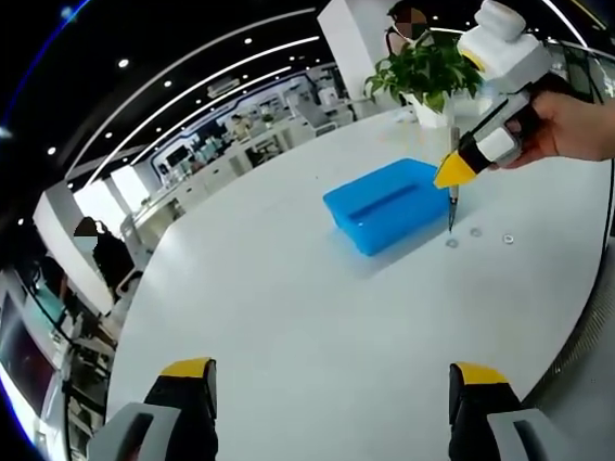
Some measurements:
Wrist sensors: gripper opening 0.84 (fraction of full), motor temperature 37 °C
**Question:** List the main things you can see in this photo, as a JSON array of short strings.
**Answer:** ["blue plastic box", "small metal rings", "green plant in white pot", "hand holding a white, black and yellow device", "thin pointed metal tool", "white table", "yellow-tipped gripper jaws", "office desks", "people in the background"]

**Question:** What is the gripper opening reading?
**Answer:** 0.84 of full opening

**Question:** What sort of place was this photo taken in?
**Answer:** A large open-plan office

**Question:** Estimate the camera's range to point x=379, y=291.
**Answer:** 23.7 cm

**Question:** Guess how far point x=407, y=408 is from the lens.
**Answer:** 12.7 cm

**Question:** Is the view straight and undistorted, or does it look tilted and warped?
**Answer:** Tilted, with wide-angle warping

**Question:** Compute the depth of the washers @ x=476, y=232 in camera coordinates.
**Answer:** 23.4 cm

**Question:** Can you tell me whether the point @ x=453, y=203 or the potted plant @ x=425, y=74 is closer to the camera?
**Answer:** the point @ x=453, y=203

